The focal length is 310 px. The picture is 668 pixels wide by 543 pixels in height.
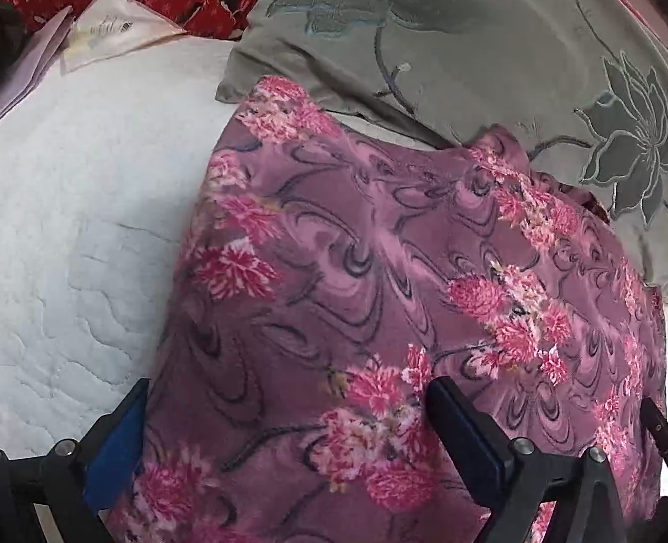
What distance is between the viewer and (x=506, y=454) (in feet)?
0.207

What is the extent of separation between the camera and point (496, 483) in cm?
5.9

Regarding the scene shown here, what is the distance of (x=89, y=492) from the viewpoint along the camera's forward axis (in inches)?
1.63

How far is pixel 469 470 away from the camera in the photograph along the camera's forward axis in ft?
0.236

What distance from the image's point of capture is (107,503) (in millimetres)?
47

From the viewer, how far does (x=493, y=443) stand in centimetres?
6.9

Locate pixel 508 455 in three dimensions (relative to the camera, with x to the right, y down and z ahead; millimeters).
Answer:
(49, 47, 63)

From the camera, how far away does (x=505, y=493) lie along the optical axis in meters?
0.054

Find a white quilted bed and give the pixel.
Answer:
(33, 274)

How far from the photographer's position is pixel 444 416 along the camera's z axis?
0.090 meters
